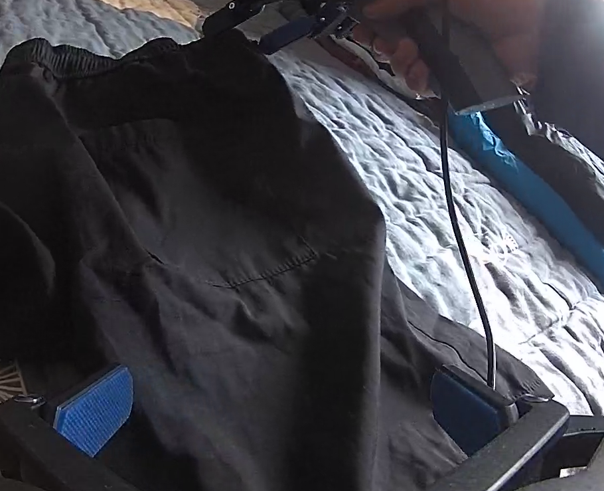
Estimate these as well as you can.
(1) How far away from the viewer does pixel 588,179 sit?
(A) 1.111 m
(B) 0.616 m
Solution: (B) 0.616 m
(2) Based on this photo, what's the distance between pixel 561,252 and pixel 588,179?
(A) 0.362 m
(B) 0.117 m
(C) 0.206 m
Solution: (B) 0.117 m
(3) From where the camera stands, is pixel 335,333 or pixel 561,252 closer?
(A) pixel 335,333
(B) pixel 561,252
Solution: (A) pixel 335,333
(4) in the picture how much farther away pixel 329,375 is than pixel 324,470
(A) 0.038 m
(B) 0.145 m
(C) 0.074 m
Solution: (A) 0.038 m
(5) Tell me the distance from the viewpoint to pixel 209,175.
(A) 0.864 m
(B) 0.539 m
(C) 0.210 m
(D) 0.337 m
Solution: (D) 0.337 m
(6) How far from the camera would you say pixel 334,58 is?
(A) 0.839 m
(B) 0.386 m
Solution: (A) 0.839 m
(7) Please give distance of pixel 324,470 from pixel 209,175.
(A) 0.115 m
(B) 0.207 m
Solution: (B) 0.207 m
